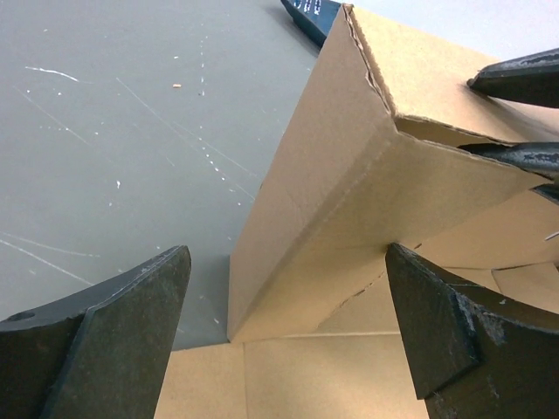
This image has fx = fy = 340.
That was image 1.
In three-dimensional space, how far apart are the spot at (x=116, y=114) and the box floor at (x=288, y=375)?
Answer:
~249mm
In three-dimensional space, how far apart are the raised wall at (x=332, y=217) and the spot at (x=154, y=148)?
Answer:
~218mm
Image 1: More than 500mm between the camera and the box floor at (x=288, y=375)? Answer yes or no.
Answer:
no
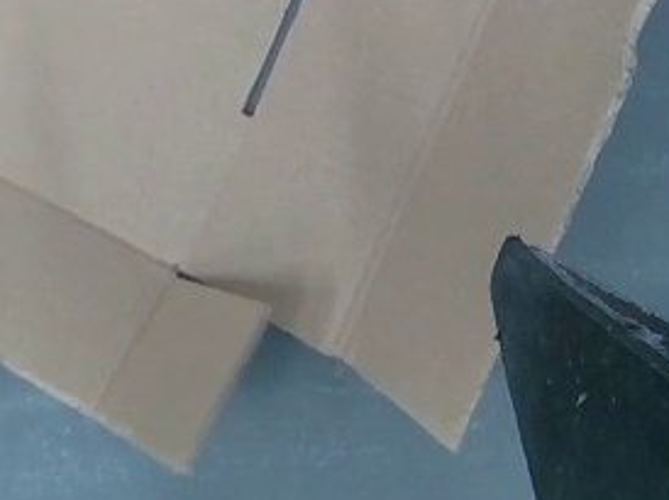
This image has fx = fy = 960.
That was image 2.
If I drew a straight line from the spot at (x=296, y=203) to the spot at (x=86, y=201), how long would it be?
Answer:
~80mm
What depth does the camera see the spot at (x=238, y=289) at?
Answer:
~334mm
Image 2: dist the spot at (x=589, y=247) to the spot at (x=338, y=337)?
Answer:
~86mm
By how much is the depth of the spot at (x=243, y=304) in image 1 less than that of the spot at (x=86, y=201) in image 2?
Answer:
158mm
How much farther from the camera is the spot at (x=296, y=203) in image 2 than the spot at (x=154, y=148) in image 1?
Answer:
44mm
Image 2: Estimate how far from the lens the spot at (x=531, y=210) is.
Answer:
~287mm
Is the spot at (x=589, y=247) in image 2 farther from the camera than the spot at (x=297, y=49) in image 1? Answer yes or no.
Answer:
no
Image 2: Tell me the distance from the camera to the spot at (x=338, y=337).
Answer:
~328mm
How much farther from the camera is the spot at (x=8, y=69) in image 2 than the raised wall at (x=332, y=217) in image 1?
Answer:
237mm
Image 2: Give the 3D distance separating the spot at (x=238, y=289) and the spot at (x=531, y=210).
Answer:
~105mm
